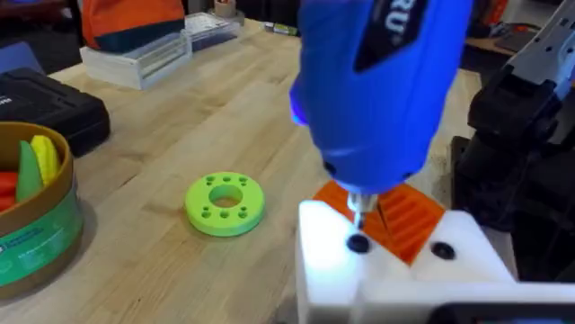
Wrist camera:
**Question:** Is the breadth of the green disc at 225,196 smaller than 200 millimetres? Reply YES or NO.
**Answer:** YES.

**Question:** Please give distance of the green disc at 225,196 from the bucket at 40,221. No need to be exact.
**Answer:** 181 millimetres.

**Question:** Tell me which of the green disc at 225,196 and the bucket at 40,221 is more distant from the lens.
**Answer:** The green disc.

